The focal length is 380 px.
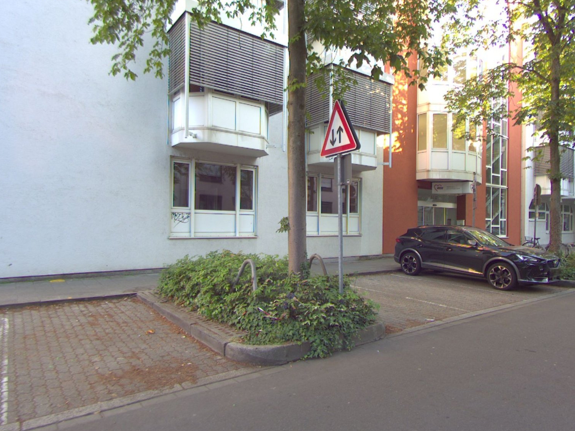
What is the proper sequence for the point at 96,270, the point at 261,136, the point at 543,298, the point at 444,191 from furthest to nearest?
the point at 444,191, the point at 261,136, the point at 96,270, the point at 543,298

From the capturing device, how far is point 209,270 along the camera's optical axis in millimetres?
5943

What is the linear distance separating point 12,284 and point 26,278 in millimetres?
560

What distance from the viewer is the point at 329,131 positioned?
5359mm

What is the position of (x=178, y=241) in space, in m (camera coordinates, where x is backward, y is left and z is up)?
(-10.24, 2.96, -0.68)

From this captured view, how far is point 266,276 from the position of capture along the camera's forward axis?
18.3 feet

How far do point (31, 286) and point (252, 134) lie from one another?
6.09m

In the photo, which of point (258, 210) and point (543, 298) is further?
point (258, 210)

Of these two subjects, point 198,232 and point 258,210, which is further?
point 258,210

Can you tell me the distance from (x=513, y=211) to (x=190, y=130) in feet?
70.0

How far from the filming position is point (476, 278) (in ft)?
35.4

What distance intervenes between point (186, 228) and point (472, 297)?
24.0ft

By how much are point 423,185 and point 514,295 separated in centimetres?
1038

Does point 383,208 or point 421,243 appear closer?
point 421,243

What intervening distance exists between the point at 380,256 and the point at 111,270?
9734mm

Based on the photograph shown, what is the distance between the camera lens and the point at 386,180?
15971 mm

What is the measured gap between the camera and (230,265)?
240 inches

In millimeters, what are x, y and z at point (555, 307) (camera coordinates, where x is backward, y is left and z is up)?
(-7114, -5088, -1669)

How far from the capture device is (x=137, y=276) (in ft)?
29.5

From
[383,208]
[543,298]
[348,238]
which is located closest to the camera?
[543,298]

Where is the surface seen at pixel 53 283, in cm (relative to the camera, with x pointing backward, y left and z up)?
(-829, 516, -145)

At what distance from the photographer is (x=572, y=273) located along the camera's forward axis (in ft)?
33.5

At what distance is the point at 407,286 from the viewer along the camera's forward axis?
9.02 m
